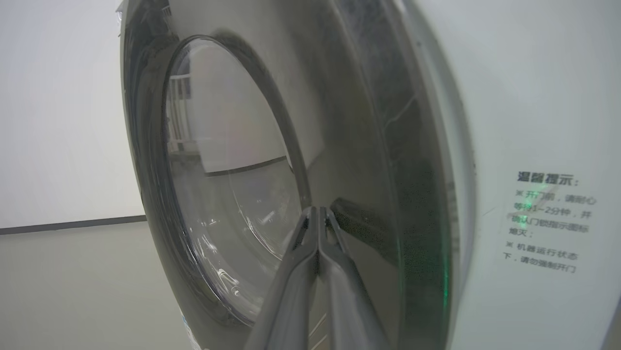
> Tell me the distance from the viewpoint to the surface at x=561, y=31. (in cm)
Looks like 7.4 centimeters.
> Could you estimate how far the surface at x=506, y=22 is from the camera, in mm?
Estimated at 83 millimeters.
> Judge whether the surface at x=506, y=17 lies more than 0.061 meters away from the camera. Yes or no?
Yes
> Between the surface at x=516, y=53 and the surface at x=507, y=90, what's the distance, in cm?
Looks like 1.3 centimeters.
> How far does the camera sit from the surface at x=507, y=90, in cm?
I'd say 8.7 centimeters.
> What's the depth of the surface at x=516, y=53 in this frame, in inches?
The surface at x=516, y=53 sits about 3.3 inches away.
